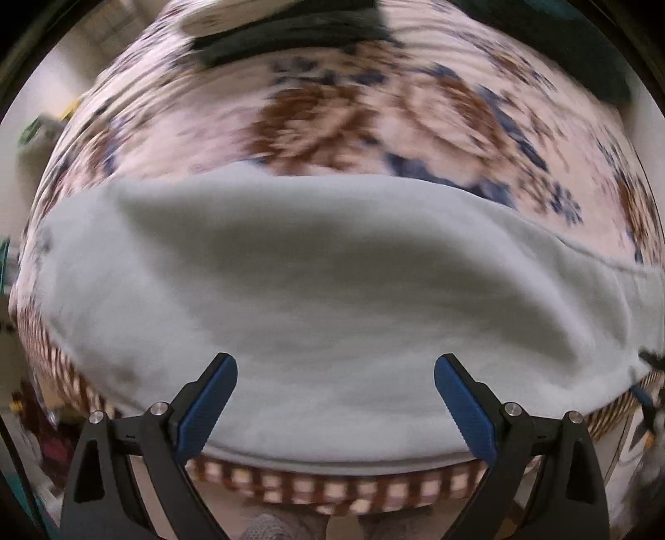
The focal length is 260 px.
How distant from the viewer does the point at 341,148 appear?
0.222 m

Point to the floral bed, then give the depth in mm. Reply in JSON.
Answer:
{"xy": [374, 112], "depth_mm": 230}

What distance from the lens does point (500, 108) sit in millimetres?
229

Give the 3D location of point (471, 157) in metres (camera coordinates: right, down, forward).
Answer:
(0.144, -0.131, 0.214)

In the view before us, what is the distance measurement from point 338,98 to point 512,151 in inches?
8.49

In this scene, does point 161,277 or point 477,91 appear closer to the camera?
point 161,277

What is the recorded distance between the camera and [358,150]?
8.67 inches

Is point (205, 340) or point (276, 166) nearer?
point (205, 340)

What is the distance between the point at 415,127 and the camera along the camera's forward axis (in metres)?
0.223

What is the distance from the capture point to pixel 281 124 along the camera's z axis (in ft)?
0.762

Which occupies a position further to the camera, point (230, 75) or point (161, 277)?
point (230, 75)

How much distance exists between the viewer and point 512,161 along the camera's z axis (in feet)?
0.698

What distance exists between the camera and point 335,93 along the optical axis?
0.239 meters

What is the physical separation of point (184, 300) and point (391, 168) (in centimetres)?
21.5

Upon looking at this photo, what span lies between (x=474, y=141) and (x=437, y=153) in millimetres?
58

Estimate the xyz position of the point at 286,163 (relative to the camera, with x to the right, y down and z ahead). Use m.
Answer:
(-0.047, -0.115, 0.222)

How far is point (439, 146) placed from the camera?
21.7 centimetres

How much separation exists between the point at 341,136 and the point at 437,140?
0.330 ft
